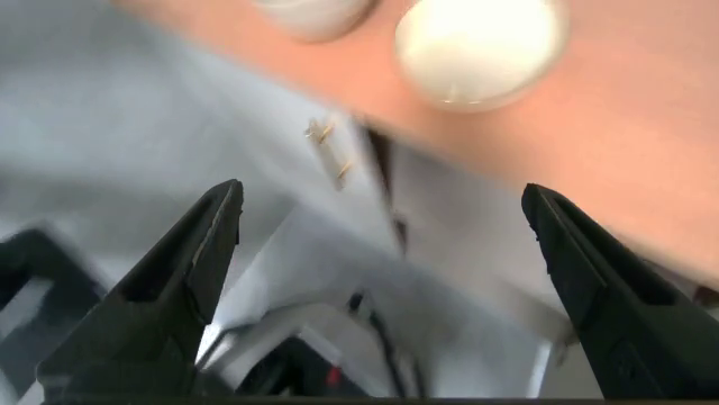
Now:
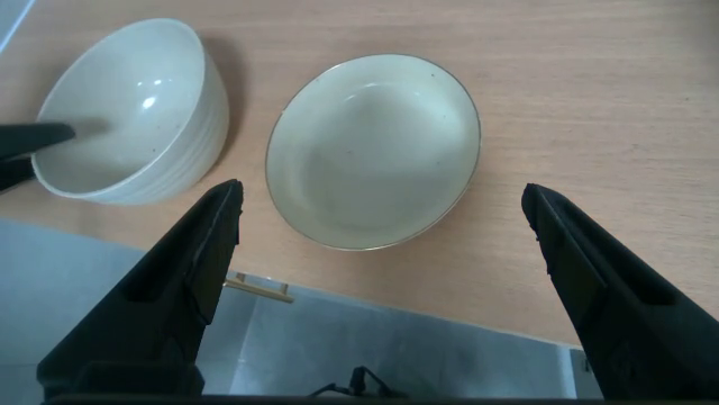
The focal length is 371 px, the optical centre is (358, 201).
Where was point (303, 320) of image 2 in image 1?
[324, 244]
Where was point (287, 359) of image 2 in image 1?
[297, 271]
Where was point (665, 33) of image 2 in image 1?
out of view
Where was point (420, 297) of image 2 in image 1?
[473, 162]
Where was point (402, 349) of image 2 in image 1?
[400, 300]
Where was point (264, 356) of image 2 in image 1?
[279, 261]
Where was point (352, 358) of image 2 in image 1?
[353, 291]
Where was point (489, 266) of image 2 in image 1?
[533, 157]
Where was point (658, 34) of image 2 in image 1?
out of view
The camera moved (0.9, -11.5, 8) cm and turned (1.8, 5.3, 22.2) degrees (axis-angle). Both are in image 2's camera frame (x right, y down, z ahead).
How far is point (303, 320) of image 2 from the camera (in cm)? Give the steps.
Same point in image 1: (324, 244)
Lens distortion: small
Without the rotation = (324, 244) rotated by (-1.8, -5.3, -22.2) degrees = (311, 273)
Disparity in y = 273 − 320 = -47 px
Pixels from centre = 273 − 201 = 72 px
Depth = (focal length × move down − pixels from centre × move ahead) ÷ disparity = (371 × (-11.5) − 72 × 8) ÷ (-47) = (-4266.5 − 576) ÷ (-47) = -4842.5 ÷ (-47) = 103.0 cm
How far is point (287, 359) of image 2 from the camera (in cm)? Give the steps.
Same point in image 1: (297, 271)
Lens distortion: small
Without the rotation = (297, 271) rotated by (-1.8, -5.3, -22.2) degrees = (296, 309)
Disparity in y = 309 − 359 = -50 px
Pixels from centre = 309 − 201 = 108 px
Depth = (focal length × move down − pixels from centre × move ahead) ÷ disparity = (371 × (-11.5) − 108 × 8) ÷ (-50) = (-4266.5 − 864) ÷ (-50) = -5130.5 ÷ (-50) = 102.6 cm
